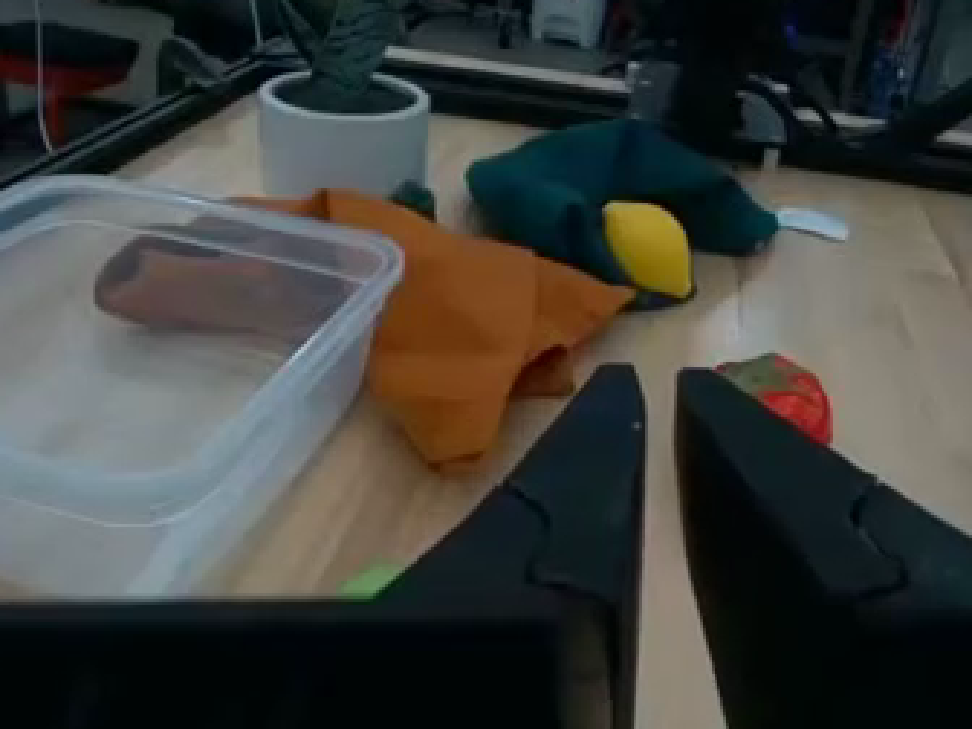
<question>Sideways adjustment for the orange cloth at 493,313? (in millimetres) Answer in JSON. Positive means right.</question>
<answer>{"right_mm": -43}</answer>
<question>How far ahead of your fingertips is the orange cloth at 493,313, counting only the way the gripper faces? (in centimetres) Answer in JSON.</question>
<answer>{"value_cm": 24.3}</answer>
